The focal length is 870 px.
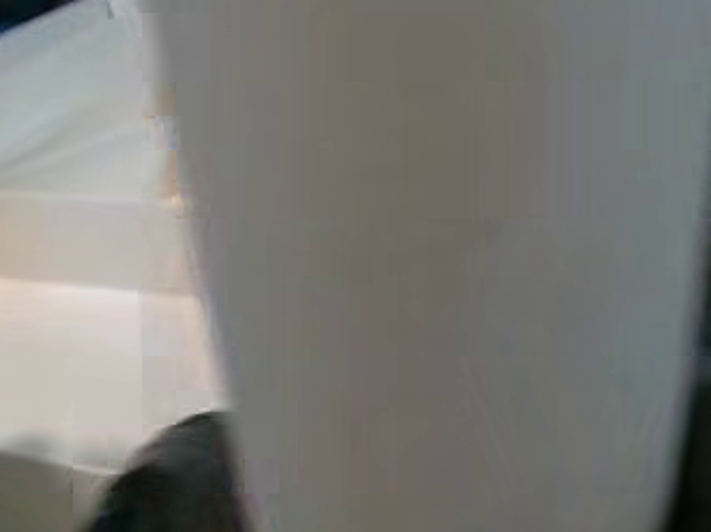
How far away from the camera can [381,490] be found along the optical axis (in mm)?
60

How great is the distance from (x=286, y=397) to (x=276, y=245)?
0.037ft

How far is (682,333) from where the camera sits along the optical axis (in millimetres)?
62

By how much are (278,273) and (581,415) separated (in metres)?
0.023

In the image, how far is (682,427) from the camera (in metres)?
0.067

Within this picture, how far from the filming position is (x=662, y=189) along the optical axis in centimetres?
5.6

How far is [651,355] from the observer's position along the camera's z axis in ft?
0.198

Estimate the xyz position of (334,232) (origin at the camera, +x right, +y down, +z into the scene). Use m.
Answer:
(-0.001, -0.002, 0.055)

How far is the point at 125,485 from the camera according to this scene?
72 mm

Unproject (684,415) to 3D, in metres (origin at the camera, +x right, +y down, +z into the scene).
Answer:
(0.026, 0.012, 0.068)

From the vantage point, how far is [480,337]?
0.182 feet

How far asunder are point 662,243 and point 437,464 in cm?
2.1

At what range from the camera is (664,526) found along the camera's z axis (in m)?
0.067

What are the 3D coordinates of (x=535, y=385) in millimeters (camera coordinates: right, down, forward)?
(12, 8, 57)

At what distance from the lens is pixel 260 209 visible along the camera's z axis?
0.056 meters

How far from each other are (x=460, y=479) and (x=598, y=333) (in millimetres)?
14
